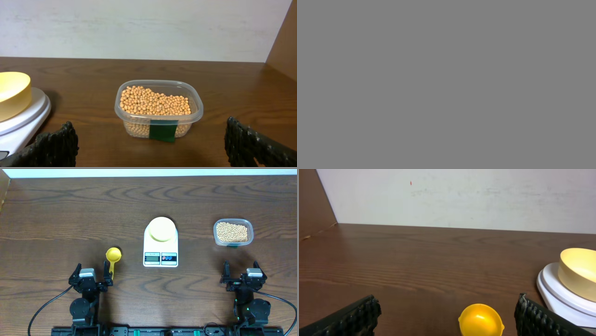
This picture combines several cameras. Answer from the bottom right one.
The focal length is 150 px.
Operator: The pale wall located at (457, 197) and the spot at pixel (475, 268): which is further from the camera?
Robot: The pale wall located at (457, 197).
Operator: Estimate the true distance between the spot at pixel (528, 320) and the pale wall located at (457, 197).
Robot: 53.2 centimetres.
Operator: Under 20 centimetres from the camera, the spot at pixel (474, 195)?
Robot: No.
Operator: Which is further into the scene, the spot at pixel (528, 320) or the spot at pixel (528, 271)?
Robot: The spot at pixel (528, 271).
Operator: Relative to the camera, is the spot at pixel (442, 301) nearer than the spot at pixel (369, 272)?
Robot: Yes.
